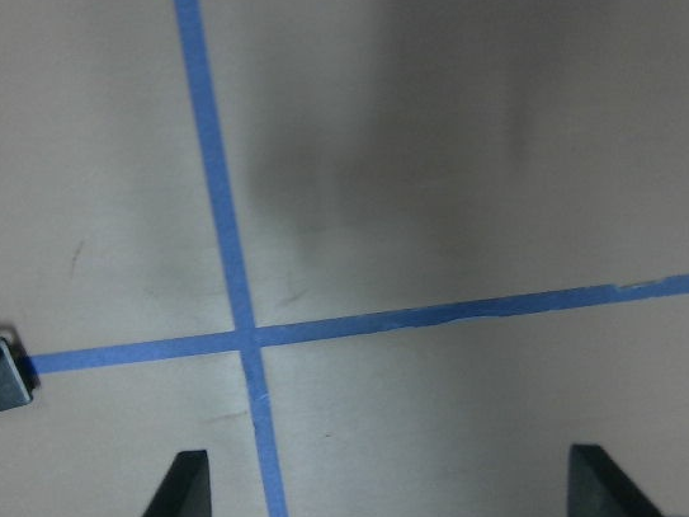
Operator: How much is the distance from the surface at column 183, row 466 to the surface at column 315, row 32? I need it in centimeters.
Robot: 17.3 centimeters or so.
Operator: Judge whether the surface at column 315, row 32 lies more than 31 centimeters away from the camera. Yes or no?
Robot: no
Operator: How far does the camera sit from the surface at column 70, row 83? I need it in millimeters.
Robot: The surface at column 70, row 83 sits about 234 millimeters away.
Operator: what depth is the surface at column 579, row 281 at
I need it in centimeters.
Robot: Roughly 27.6 centimeters from the viewpoint.
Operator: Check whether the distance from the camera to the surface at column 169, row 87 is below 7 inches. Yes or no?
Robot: no
